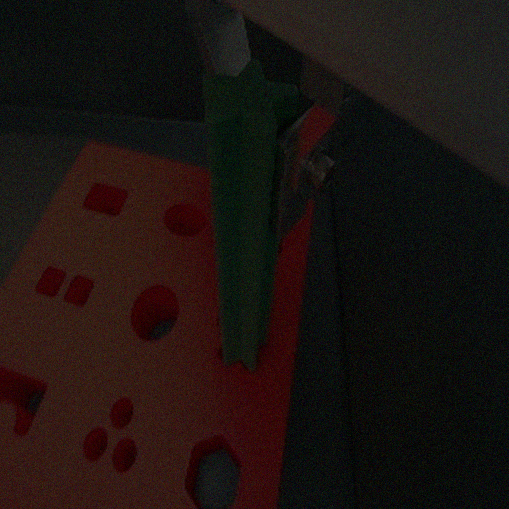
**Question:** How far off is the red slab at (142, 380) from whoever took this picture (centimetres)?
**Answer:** 21.5

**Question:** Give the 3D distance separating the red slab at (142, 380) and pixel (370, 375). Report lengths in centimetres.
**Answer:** 17.8

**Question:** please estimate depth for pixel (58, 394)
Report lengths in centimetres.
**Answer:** 20.8

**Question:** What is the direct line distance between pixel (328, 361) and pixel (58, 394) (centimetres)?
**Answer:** 21.2

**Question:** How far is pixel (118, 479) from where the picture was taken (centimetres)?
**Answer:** 18.9

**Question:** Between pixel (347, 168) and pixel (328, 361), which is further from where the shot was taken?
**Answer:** pixel (347, 168)

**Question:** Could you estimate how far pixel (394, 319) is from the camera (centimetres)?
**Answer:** 25.2

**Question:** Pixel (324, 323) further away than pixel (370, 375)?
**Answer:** Yes.

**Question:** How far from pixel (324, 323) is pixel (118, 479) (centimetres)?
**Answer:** 19.2

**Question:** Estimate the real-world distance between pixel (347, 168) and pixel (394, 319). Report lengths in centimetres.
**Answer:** 14.8

